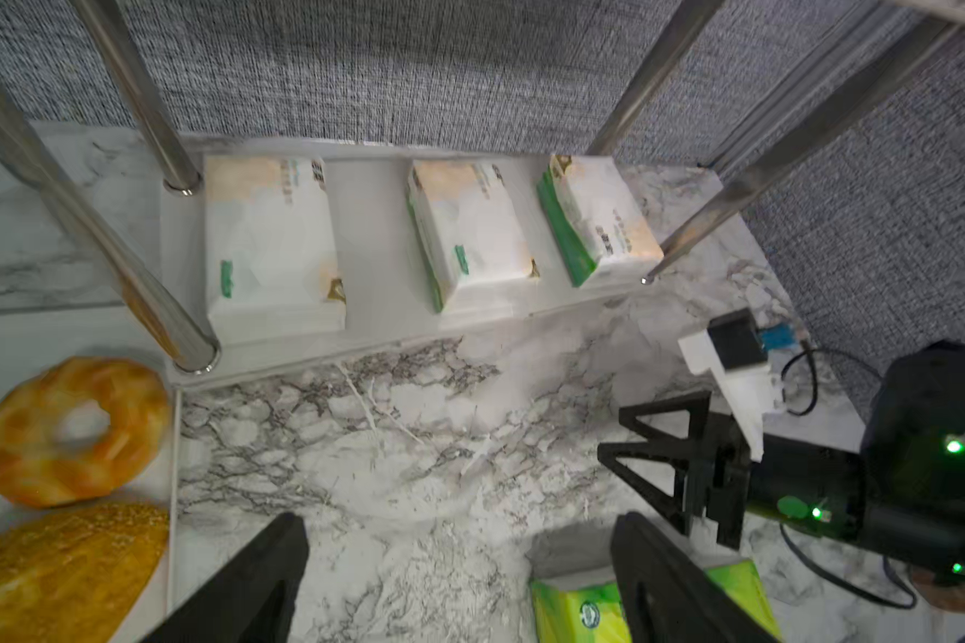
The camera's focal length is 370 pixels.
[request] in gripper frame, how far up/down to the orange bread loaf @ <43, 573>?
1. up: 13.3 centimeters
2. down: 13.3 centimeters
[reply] 2
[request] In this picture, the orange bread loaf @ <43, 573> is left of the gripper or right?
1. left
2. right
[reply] 1
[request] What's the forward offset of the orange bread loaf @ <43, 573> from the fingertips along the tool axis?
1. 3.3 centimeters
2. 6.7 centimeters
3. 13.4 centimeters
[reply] 2
